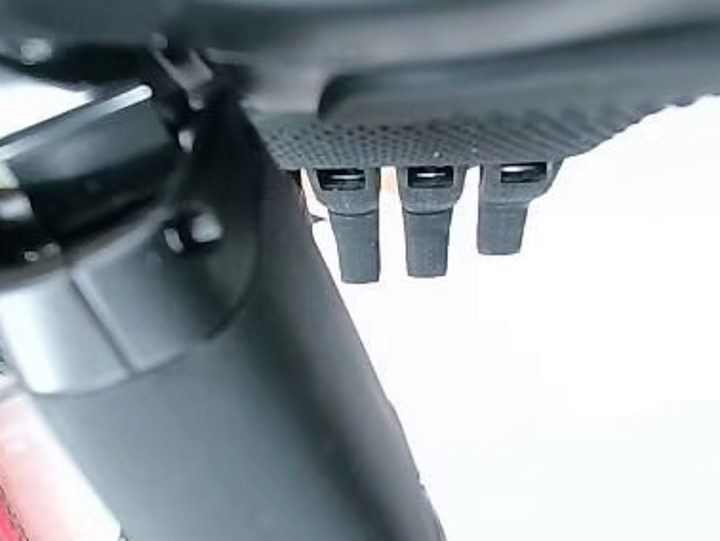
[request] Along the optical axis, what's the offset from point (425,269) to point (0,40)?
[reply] -13.3cm
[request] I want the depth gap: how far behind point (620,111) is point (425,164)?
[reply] 2.6cm
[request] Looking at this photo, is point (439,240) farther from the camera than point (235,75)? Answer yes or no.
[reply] yes
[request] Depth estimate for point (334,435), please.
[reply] 6.4cm
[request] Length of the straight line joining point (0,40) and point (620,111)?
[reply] 6.0cm
